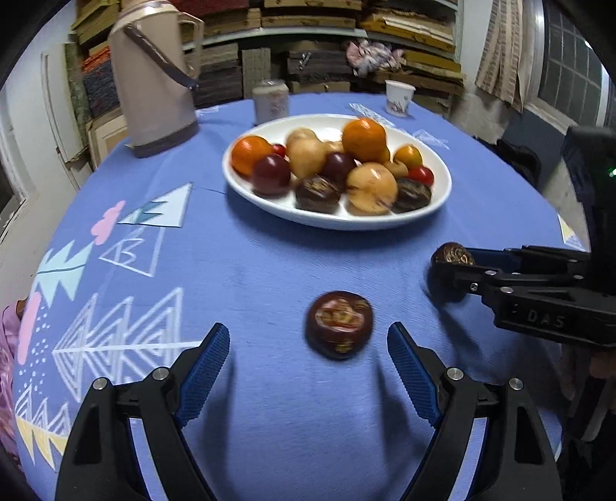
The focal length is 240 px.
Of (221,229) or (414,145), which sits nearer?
(221,229)

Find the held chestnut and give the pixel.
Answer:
(453,254)

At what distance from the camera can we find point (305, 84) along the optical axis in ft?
3.60

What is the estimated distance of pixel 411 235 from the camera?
0.20 meters

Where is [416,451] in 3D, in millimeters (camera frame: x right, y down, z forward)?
(62, 110, 94)

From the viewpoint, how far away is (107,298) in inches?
6.21

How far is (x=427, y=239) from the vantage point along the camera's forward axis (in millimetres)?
201

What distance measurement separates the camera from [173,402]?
0.06 metres

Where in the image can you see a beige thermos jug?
[154,77]

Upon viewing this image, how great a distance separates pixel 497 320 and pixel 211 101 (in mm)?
1526

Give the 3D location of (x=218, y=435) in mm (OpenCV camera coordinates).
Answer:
(-52, 100, 103)

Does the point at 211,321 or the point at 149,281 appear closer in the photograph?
the point at 211,321

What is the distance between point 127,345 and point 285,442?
0.440ft

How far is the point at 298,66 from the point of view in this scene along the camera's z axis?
1009 millimetres

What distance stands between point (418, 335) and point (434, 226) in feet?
0.40

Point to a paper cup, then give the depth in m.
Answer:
[399,96], 0.421 m

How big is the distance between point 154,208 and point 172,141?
22.5 cm

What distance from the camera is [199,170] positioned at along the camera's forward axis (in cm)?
28.8

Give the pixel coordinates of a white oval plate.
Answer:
(270, 200)

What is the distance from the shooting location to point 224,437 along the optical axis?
10.2cm

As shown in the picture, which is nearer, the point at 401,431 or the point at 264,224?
the point at 401,431
